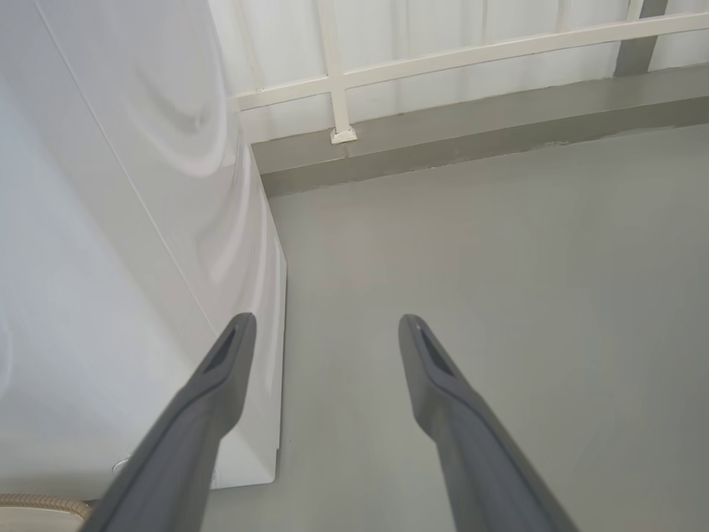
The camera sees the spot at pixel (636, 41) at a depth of 115.0 cm.
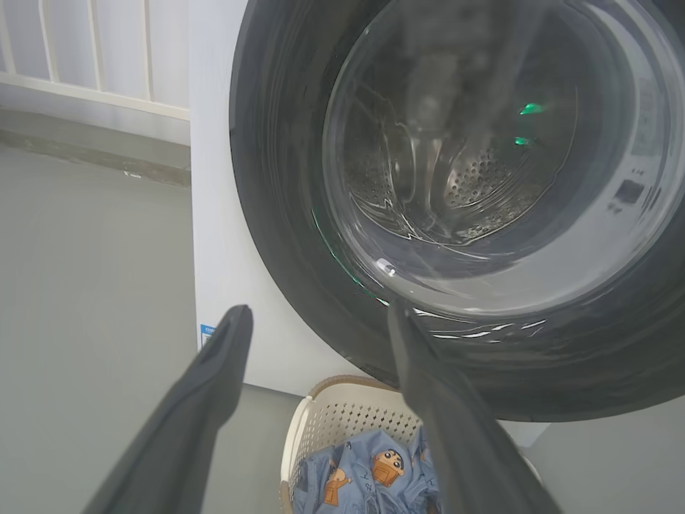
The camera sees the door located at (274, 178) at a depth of 38.9 cm.
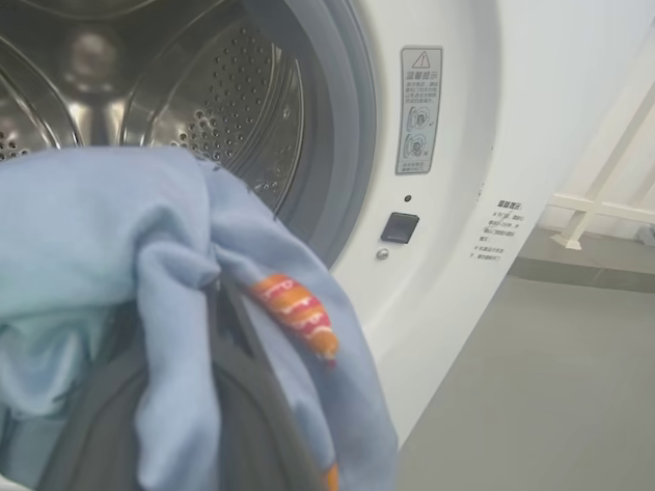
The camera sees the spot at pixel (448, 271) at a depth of 39.6 cm.
